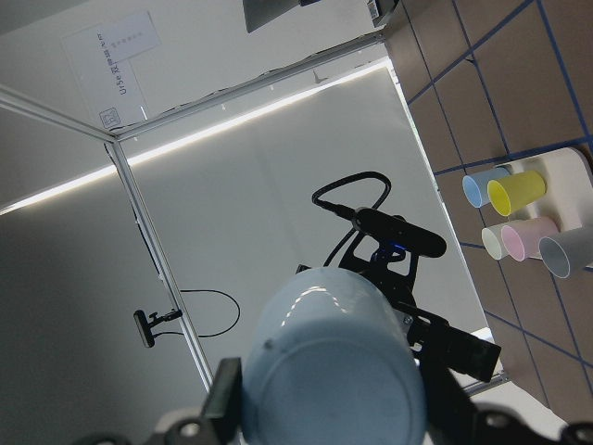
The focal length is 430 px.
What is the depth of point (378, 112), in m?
2.43
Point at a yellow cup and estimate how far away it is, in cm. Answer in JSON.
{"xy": [511, 192], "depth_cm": 82.0}
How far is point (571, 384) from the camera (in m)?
1.02
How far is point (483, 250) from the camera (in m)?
1.24
